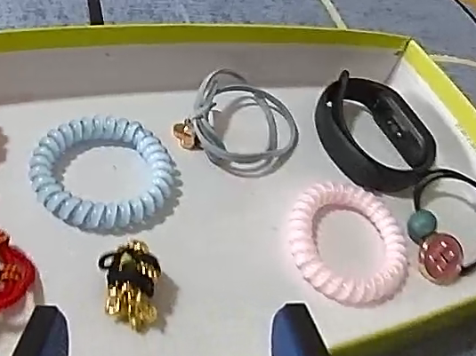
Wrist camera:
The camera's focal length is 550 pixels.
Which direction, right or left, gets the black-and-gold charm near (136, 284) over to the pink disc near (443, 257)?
Right.
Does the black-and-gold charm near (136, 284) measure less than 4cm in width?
Yes.
